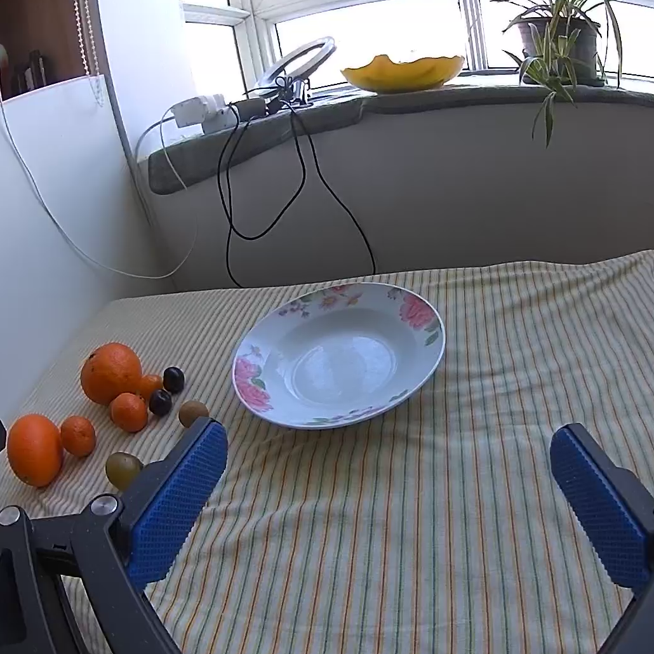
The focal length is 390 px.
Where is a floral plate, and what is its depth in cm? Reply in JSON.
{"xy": [422, 325], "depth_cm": 32.8}
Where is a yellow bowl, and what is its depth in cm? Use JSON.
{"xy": [403, 74], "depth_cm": 48.2}
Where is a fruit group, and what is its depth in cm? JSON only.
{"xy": [111, 373], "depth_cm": 31.6}
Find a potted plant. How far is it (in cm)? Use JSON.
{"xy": [562, 39], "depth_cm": 35.1}
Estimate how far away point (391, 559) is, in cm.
19.1
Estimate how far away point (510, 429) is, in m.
0.25
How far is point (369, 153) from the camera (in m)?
0.55
